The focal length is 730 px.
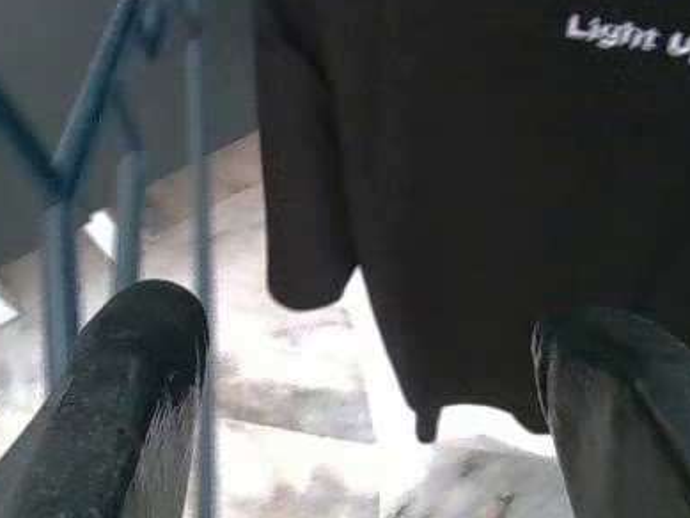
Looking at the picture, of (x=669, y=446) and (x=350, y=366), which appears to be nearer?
(x=669, y=446)

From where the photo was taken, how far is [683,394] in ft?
0.228

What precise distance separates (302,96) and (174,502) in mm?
266

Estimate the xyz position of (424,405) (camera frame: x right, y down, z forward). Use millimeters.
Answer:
(67, 124, 606)

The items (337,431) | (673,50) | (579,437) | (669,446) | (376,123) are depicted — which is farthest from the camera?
(337,431)

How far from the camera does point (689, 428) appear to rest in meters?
0.066

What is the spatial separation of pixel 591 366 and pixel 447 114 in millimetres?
234

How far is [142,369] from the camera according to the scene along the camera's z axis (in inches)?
2.80

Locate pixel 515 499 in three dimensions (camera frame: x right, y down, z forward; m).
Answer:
(0.194, 0.276, 0.817)

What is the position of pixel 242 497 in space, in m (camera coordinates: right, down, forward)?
(-0.127, 0.293, 0.865)

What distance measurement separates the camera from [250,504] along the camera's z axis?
2.815ft

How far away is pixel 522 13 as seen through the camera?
257mm

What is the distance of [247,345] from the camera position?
97.2 centimetres

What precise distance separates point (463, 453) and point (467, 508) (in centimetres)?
6.5

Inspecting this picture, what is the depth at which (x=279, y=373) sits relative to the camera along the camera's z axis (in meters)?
0.944

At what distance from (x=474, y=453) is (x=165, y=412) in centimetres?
82.8

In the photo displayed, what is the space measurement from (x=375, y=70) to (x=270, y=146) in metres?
0.087

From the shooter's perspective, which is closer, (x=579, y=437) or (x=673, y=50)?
(x=579, y=437)

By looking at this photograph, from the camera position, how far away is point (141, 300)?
0.088 m

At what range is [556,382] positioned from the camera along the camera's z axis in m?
0.092

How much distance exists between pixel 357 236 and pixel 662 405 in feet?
1.126

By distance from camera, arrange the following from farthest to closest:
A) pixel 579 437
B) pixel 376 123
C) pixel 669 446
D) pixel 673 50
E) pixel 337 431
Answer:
pixel 337 431, pixel 376 123, pixel 673 50, pixel 579 437, pixel 669 446

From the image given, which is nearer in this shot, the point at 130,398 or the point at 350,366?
the point at 130,398
